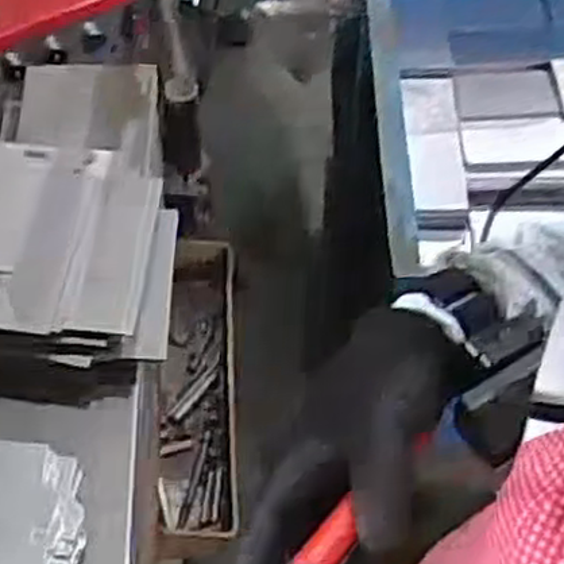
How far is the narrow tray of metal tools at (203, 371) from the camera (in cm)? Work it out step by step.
Edges: (196, 239), (196, 540)
Real size ≈ 28.1 cm
Apparent size = 540 - 239 = 301 px
Focal length ≈ 970 px
Depth = focal length · real size / apparent size = 970 · 28.1 / 301 = 90.6 cm
